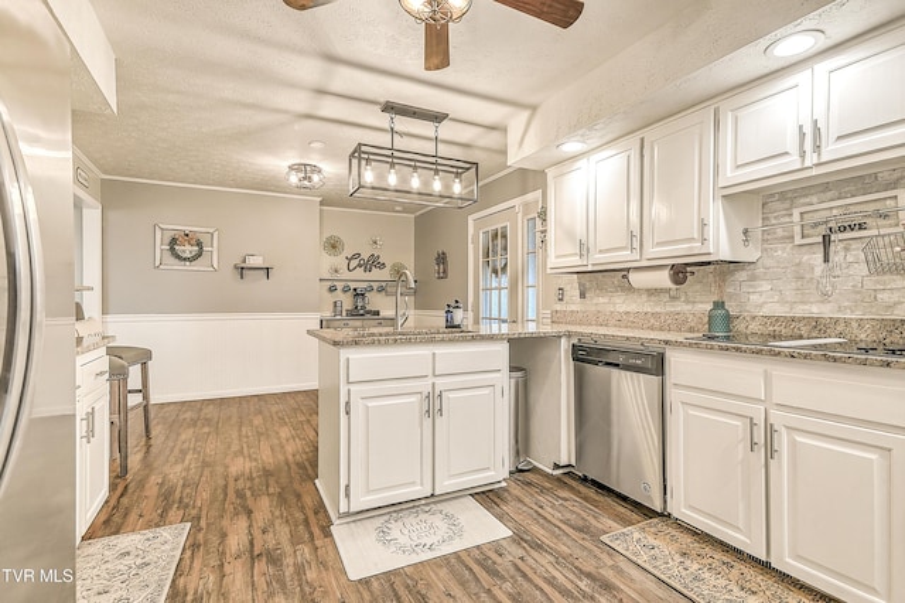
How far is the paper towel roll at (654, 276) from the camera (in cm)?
266.0
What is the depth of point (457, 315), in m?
3.174
